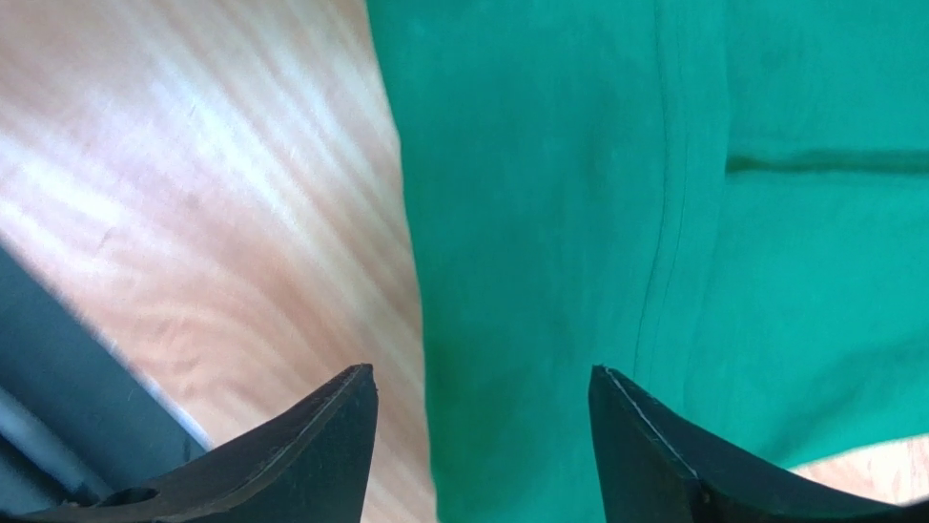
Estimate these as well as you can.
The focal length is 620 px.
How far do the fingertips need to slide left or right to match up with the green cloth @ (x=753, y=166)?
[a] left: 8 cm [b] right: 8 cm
[b] right: 8 cm

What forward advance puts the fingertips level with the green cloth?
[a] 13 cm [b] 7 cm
[b] 7 cm

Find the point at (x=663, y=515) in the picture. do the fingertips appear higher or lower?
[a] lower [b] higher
[b] higher

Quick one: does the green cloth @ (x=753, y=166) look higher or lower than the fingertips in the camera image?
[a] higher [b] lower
[a] higher

